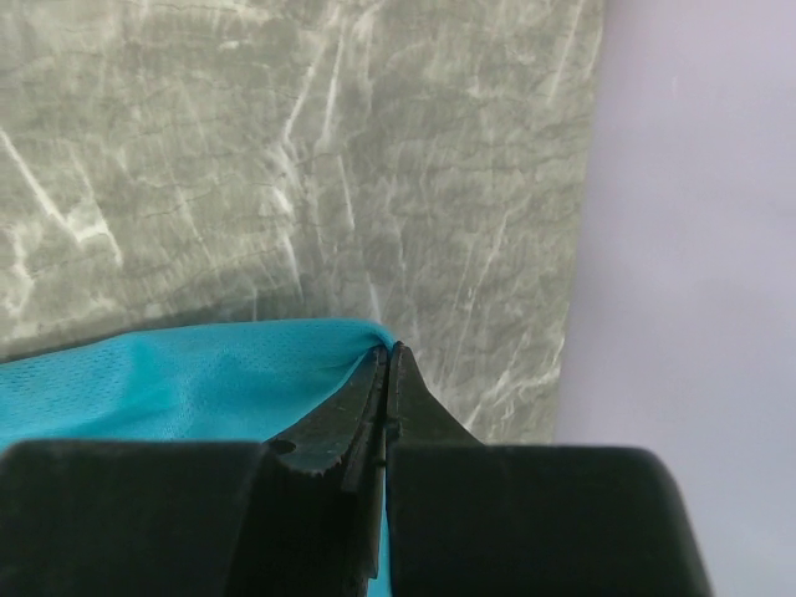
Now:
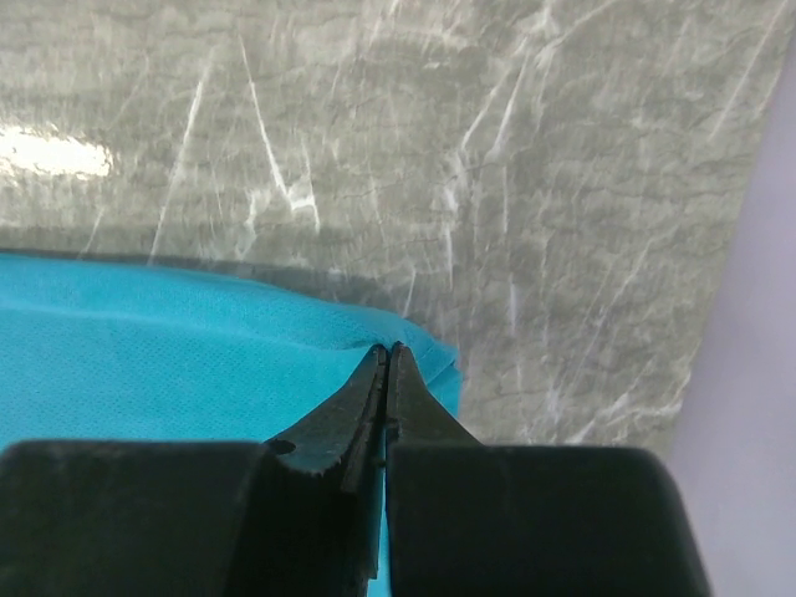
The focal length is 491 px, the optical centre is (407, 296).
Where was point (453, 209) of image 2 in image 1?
[288, 211]
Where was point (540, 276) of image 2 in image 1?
[400, 270]
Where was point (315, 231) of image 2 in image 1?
[116, 264]
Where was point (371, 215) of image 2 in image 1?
[187, 234]
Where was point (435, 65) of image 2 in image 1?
[234, 44]
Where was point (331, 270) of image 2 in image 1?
[149, 306]
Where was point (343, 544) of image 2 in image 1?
on the gripper
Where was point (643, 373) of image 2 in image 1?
[520, 347]
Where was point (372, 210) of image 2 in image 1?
[187, 228]
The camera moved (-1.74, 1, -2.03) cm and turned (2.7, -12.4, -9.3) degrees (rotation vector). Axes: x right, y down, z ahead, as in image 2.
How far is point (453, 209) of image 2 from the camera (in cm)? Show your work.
Match in image 1: (288, 211)
Lens distortion: small
Corrected for the turn = (288, 211) rotated by (-2.7, 12.4, 9.3) degrees = (409, 227)
Shift in x = 409 - 453 = -44 px
Pixels from centre = 409 - 407 = 2 px
Depth = (focal length * move right - pixels from centre * move ahead) / shift = (491 * (-1.74) - 2 * (-2.03)) / (-44) = (-854.34 - (-4.06)) / (-44) = -850.28 / (-44) = 19.3 cm
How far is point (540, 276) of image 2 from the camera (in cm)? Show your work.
Match in image 1: (400, 270)
Lens distortion: small
Corrected for the turn = (400, 270) rotated by (-2.7, 12.4, 9.3) degrees = (510, 301)
Shift in x = 510 - 540 = -30 px
Pixels from centre = 510 - 407 = 103 px
Depth = (focal length * move right - pixels from centre * move ahead) / shift = (491 * (-1.74) - 103 * (-2.03)) / (-30) = (-854.34 - (-209.09)) / (-30) = -645.25 / (-30) = 21.5 cm
